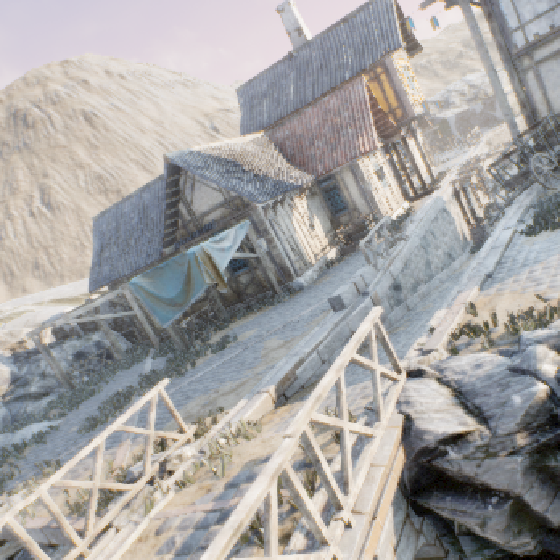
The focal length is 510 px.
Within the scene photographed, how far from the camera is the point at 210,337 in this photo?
18.8 m

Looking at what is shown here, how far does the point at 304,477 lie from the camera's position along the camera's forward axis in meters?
5.90

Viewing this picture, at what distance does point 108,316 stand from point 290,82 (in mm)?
15873

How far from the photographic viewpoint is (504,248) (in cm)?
1097

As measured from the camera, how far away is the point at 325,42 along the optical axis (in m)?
27.7

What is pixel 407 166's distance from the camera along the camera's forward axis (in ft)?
96.0

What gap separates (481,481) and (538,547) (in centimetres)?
155

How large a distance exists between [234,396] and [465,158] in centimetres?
2897

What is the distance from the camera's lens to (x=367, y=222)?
2044cm

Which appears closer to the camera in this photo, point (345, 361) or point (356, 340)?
point (345, 361)

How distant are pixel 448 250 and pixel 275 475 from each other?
1940cm

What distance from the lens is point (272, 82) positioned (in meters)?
29.4

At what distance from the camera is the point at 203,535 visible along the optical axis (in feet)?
20.4

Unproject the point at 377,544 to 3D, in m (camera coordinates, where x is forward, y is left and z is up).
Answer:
(4.87, -0.97, -2.60)

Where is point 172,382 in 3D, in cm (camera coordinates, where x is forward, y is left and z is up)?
(1539, 304, -301)

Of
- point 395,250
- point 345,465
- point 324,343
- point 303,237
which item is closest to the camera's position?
point 345,465

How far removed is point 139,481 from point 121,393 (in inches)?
353

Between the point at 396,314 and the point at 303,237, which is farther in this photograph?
the point at 303,237

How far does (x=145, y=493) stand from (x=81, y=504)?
167 cm

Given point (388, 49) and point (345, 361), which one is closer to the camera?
point (345, 361)

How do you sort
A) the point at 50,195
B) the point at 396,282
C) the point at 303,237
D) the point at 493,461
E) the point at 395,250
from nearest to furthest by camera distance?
the point at 493,461
the point at 396,282
the point at 395,250
the point at 303,237
the point at 50,195

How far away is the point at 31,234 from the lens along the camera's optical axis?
8019cm

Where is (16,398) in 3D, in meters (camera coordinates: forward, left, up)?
(23.17, 11.06, -5.10)
